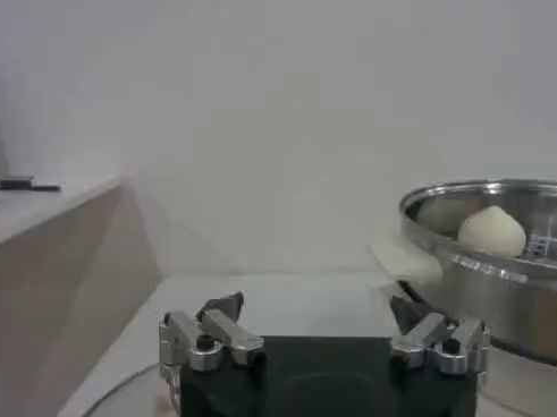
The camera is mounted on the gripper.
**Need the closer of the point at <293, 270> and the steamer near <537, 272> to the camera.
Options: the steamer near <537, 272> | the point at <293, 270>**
the steamer near <537, 272>

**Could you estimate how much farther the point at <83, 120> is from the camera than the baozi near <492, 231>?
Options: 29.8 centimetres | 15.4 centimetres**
29.8 centimetres

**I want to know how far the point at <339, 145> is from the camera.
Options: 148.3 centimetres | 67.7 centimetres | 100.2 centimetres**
67.7 centimetres

